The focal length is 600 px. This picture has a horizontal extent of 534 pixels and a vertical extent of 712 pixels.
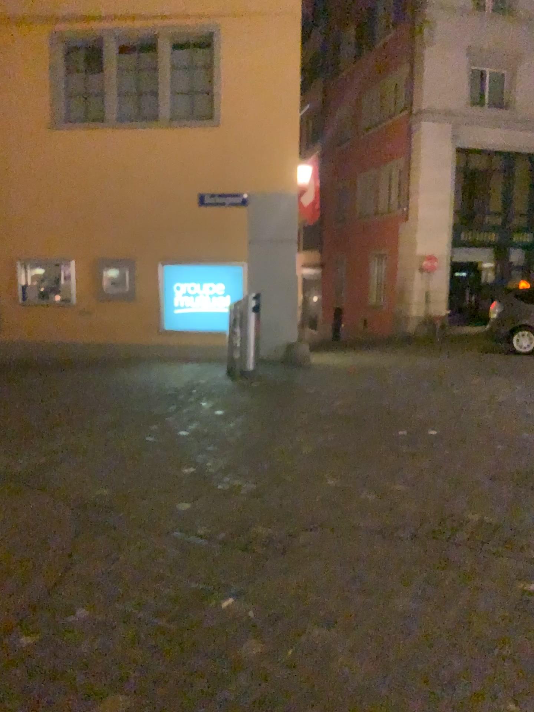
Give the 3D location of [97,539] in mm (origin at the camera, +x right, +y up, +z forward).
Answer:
(-953, -1082, 3381)

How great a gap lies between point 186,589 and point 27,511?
1480 mm

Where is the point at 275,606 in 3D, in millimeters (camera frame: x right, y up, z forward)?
(42, -1157, 2682)

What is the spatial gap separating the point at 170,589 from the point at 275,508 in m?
1.11

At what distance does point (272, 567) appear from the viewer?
120 inches

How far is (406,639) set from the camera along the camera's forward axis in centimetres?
242

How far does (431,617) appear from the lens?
2.57 m

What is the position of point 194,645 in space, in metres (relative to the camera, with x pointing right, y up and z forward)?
(-0.29, -1.19, 2.40)

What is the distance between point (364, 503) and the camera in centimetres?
390

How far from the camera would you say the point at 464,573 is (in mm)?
2949

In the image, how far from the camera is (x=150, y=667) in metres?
2.28

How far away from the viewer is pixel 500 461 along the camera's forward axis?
465 cm

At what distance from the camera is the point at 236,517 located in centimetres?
368

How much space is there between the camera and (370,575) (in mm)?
2947

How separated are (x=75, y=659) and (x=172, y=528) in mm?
1199
